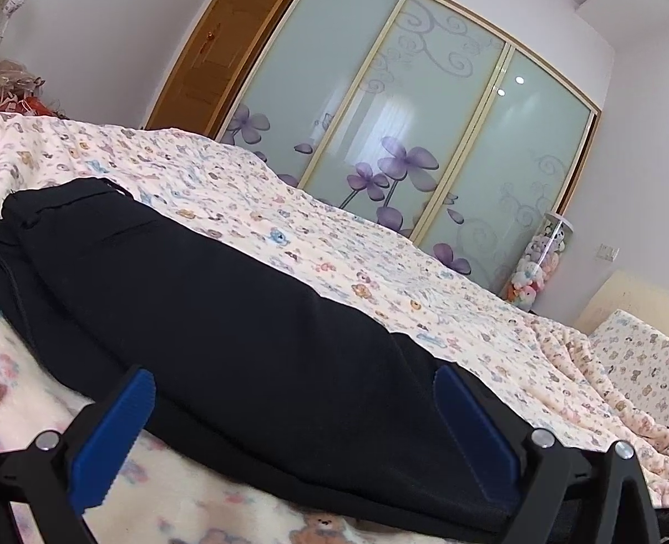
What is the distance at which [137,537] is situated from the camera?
7.9 centimetres

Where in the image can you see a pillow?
[652,361]

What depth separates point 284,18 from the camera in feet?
6.432

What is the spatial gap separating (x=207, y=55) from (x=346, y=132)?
1.658 meters

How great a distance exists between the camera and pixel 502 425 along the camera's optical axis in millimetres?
74

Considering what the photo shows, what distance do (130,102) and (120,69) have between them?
1.387 feet

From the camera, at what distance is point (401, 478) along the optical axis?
15.6 cm

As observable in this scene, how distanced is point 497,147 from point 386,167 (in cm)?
81.8

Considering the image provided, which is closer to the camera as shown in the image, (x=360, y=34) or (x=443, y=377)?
(x=443, y=377)

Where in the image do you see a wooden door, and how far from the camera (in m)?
(208, 66), 2.535 m

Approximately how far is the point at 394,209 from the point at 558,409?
1.816 m

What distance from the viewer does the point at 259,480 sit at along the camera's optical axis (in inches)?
5.56

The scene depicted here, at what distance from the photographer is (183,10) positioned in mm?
2213

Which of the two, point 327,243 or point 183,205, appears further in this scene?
point 327,243

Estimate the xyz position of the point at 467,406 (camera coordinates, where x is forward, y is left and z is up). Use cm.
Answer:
(8.8, -3.9, -3.8)

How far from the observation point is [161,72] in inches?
100.14

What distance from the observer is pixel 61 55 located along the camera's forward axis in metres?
1.380

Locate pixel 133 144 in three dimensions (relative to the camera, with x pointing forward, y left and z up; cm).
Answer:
(59.4, 41.6, 27.3)

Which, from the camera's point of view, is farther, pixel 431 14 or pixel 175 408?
pixel 431 14
